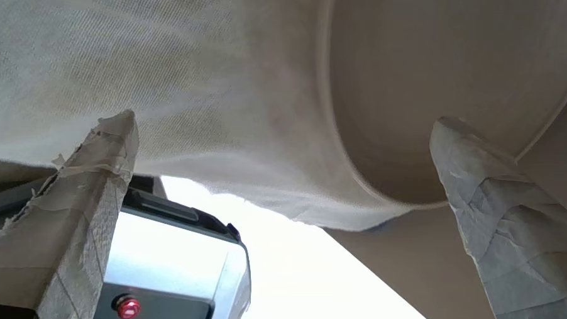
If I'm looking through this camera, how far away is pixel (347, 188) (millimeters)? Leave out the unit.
209

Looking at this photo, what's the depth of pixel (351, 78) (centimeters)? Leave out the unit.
19.4

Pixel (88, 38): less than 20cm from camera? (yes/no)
yes

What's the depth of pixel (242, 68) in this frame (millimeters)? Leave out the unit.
156

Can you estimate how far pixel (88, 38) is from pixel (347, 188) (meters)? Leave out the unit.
0.136

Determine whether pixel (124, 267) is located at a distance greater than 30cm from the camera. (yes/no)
yes

